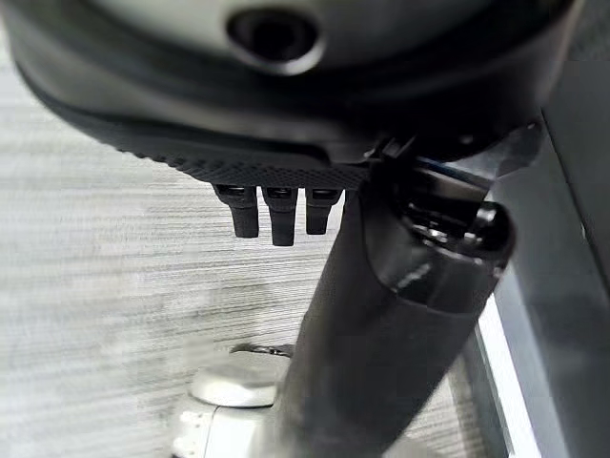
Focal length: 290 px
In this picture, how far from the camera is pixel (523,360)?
48.2 cm
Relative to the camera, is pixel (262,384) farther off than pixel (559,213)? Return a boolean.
false
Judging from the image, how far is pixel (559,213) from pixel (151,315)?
81.8 cm
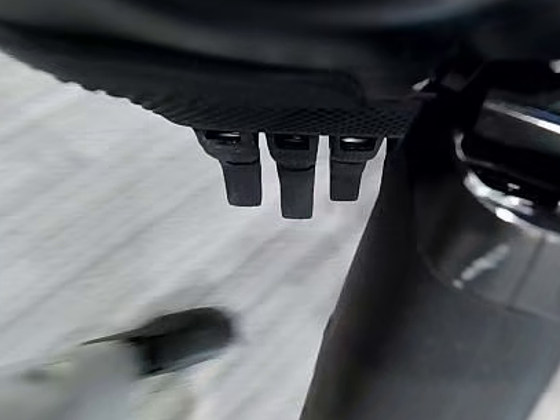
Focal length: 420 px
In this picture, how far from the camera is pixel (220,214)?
62.8 cm
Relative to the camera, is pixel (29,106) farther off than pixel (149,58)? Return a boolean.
true
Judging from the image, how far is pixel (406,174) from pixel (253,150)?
8.2 cm
